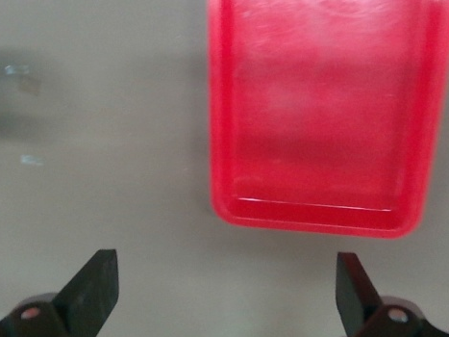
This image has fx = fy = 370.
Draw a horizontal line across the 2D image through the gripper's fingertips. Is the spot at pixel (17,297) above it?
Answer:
No.
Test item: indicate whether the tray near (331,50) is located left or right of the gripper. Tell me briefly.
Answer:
Right for the tray near (331,50).
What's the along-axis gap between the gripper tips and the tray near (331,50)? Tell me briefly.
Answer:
The tray near (331,50): 0.285 m.
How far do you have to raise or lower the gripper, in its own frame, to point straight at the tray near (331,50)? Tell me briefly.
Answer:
Jog 0.114 m up.
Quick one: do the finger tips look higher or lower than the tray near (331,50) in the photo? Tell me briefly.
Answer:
The finger tips are lower in the photo.
